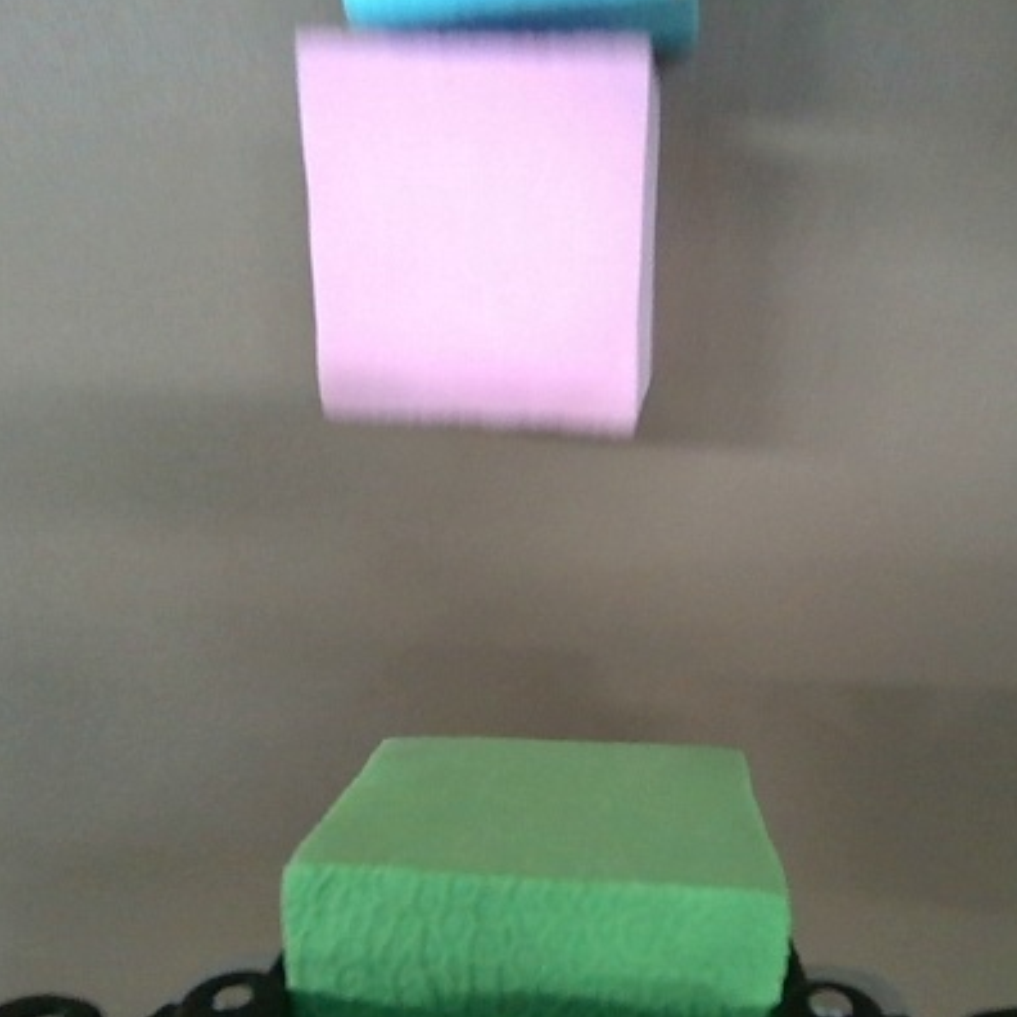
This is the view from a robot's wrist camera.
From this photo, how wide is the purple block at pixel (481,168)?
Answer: 5.9 centimetres.
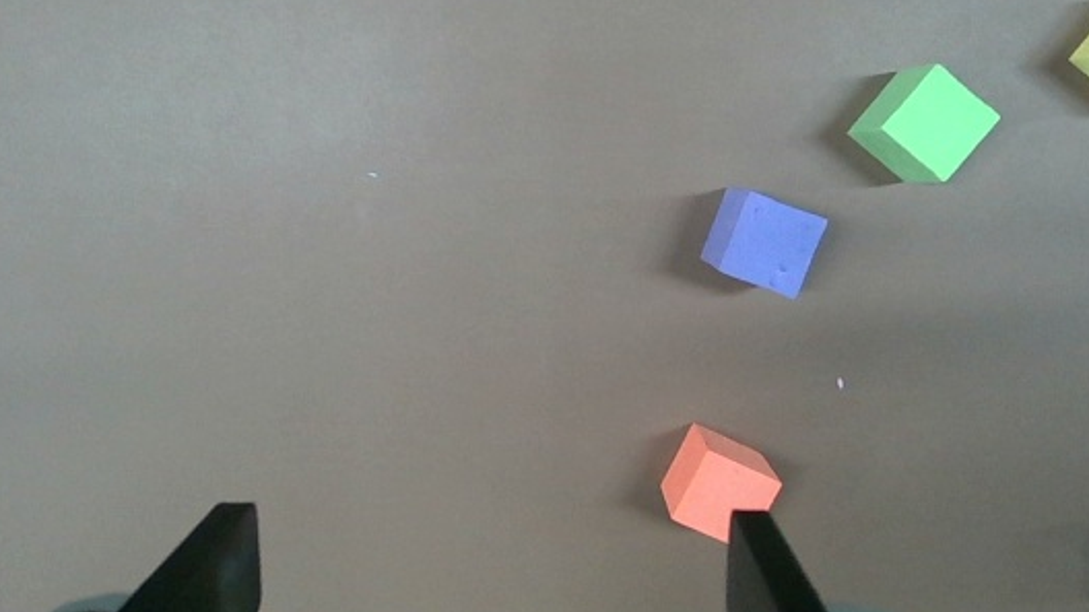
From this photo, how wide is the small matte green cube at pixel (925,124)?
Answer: 7.8 centimetres.
